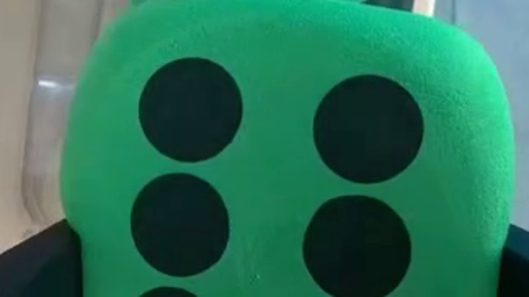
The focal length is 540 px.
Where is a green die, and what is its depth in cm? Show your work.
Position in the image: (288, 165)
Edge pixels: (69, 217), (508, 217)
Size in pixels = 508 - 69 = 439 px
Physical size ~ 7.0 cm
Depth = focal length * physical size / size in pixels = 540 * 7.0 / 439 = 8.6 cm
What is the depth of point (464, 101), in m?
0.081
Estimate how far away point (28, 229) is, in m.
0.242
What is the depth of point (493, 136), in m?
0.082
